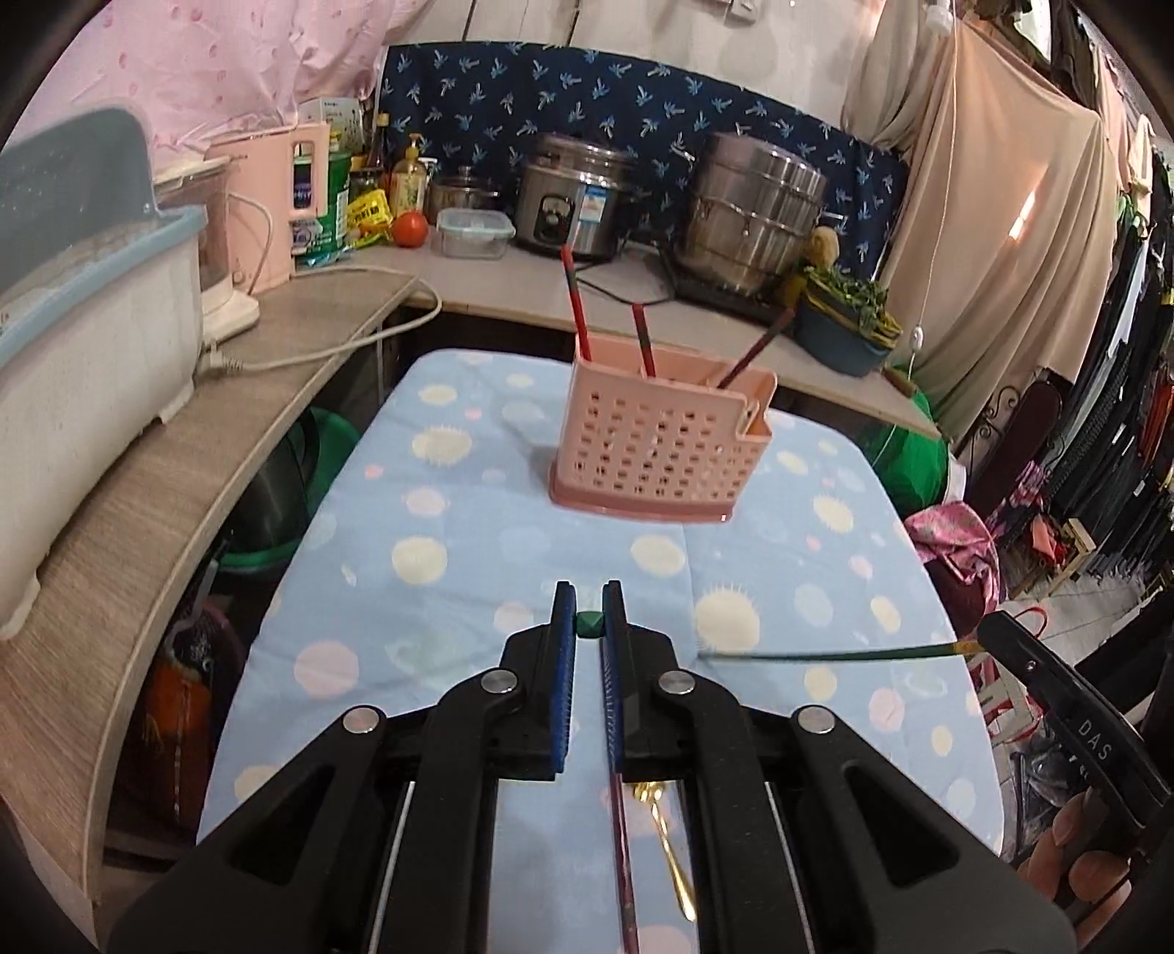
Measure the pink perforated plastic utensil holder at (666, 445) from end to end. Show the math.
Actual span ~ 15.8 cm
Edges: (648, 519), (681, 349)
Span in the image = sqrt((681 - 648)**2 + (519 - 349)**2) = 173 px
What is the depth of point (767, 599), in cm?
37.4
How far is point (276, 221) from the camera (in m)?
0.446
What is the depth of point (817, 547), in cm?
43.7
